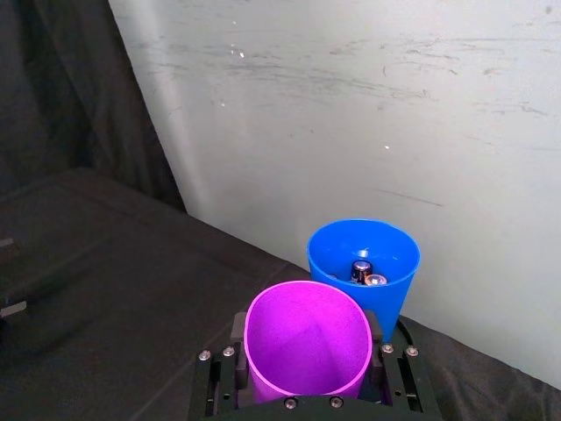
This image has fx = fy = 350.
The distance between the lens and the point at (351, 250) is 244 mm.
From the point at (342, 21) to the point at (503, 298) it is 558 mm.
Of the point at (503, 298) and the point at (197, 181), the one nearer the lens is the point at (503, 298).
Measured point to point, the point at (79, 296) and the point at (351, 250) are 370 mm apart.
Between the point at (342, 21) and the point at (79, 296), the one that lies farther from the camera is the point at (342, 21).
The range from the camera to the point at (394, 69) is 533 mm.
